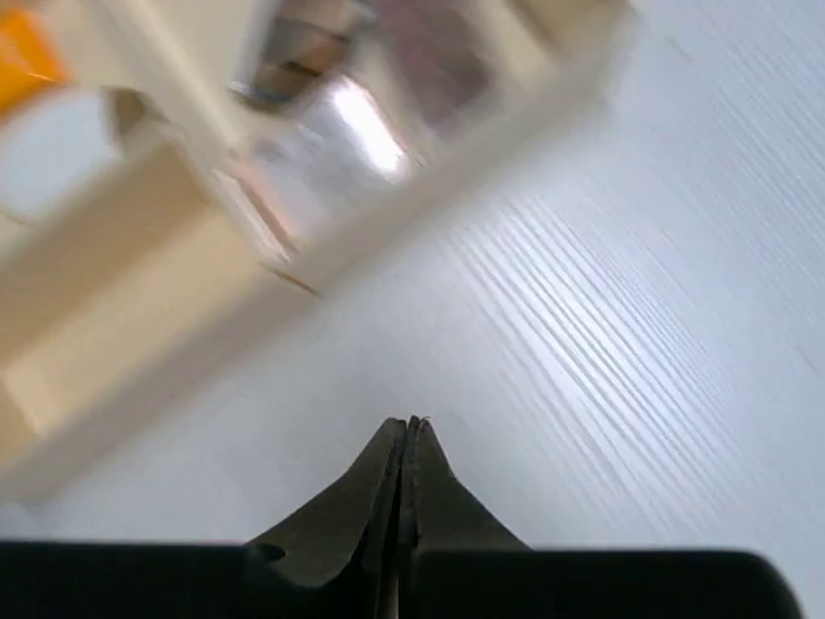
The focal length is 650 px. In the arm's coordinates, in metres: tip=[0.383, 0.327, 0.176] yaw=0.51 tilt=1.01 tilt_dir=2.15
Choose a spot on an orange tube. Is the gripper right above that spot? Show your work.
Orange tube: pixel (5, 63)
Where the gripper would land: (457, 438)
Error right in the picture ≈ -0.226 m
Error up in the picture ≈ 0.184 m
Picture right, in the arm's axes = (cos(yaw), sin(yaw)) = (cos(0.51), sin(0.51)) = (0.873, 0.488)
Picture up, in the arm's axes = (-sin(yaw), cos(yaw)) = (-0.488, 0.873)
Move = error right × picture right + error up × picture up = -0.226 × (0.873, 0.488) + 0.184 × (-0.488, 0.873) = (-0.287, 0.050) m
New position = tip + move = (0.383, 0.327) + (-0.287, 0.050) = (0.096, 0.377) m
Distance to move = √((-0.287)² + 0.050²) = 0.291 m
Lined up (within 0.02 m)? 0.291 ≥ 0.02, so no
